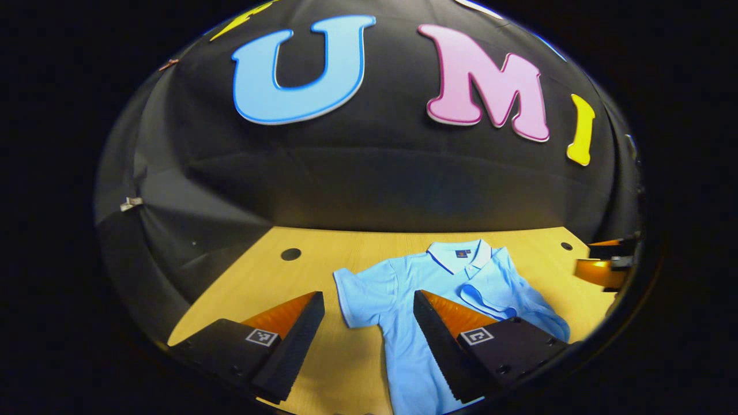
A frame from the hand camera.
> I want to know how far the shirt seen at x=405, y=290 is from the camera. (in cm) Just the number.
31.0
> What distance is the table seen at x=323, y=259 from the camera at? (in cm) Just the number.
37.5
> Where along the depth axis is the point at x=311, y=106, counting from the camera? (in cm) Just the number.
26.8
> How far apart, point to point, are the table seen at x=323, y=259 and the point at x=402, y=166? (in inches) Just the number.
10.9
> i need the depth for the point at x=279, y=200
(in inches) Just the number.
15.9
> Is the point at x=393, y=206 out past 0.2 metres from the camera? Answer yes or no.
Yes.
